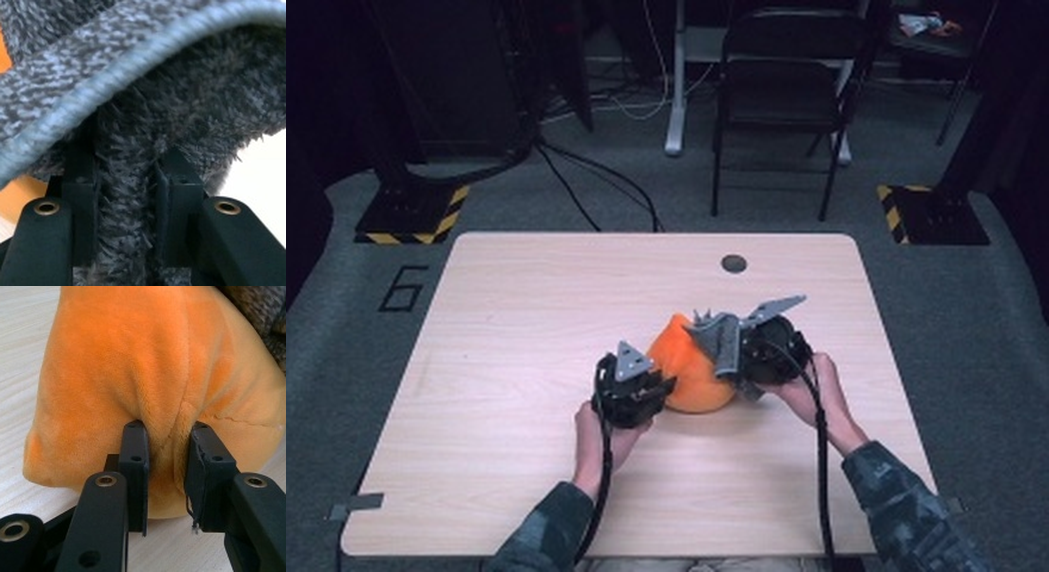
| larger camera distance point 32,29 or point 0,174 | Point 32,29 |
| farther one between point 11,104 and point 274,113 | Point 274,113 |
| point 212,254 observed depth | 0.065 meters |
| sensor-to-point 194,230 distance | 0.076 meters |
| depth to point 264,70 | 0.091 meters |
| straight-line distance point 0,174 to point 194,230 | 0.047 meters |
